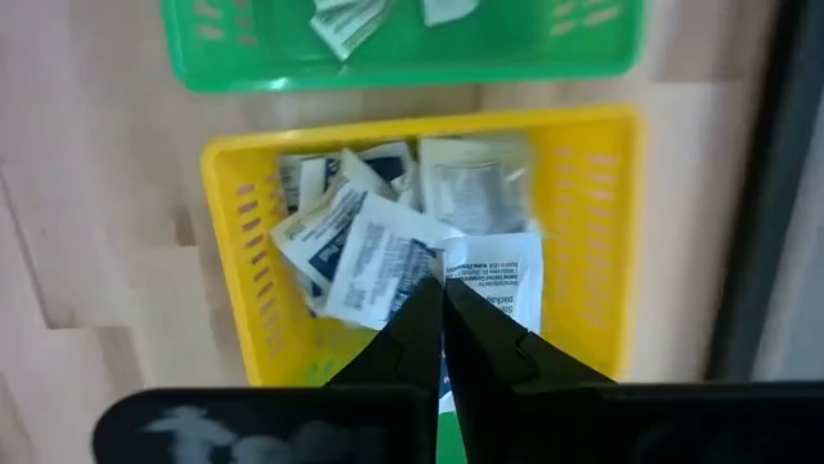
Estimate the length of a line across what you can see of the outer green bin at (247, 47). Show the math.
Real size ≈ 15.0 cm
Opposite edges: (169, 45), (640, 45)
Apparent size = 640 − 169 = 471 px
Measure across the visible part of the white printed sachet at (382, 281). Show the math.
Real size ≈ 4.9 cm
Opposite edges: (364, 325), (413, 211)
Apparent size = √((413 − 364)² + (325 − 211)²) = 124 px
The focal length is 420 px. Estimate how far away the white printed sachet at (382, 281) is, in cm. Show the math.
Distance = focal length × real size / apparent size = 420 × 4.9 / 124 = 16.6 cm
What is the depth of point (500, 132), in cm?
18.0
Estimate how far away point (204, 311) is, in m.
0.220
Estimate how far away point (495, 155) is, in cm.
17.6
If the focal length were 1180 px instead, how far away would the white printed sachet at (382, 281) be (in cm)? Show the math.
Distance = focal length × real size / apparent size = 1180 × 4.9 / 124 = 46.6 cm
